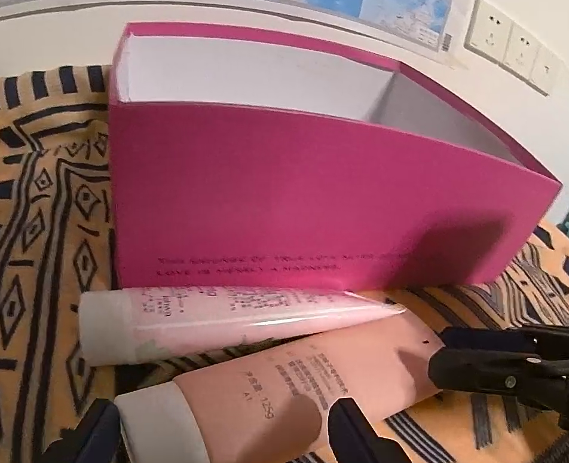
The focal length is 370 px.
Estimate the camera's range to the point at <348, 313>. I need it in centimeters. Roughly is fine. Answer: I'd estimate 17 centimeters.
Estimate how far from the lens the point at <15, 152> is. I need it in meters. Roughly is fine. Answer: 0.29 meters.
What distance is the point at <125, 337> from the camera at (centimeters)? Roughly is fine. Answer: Approximately 13 centimeters.
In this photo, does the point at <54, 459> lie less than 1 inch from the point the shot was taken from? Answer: no
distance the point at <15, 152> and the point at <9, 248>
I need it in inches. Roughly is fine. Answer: Estimated: 7 inches.
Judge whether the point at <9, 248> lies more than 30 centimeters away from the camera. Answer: no
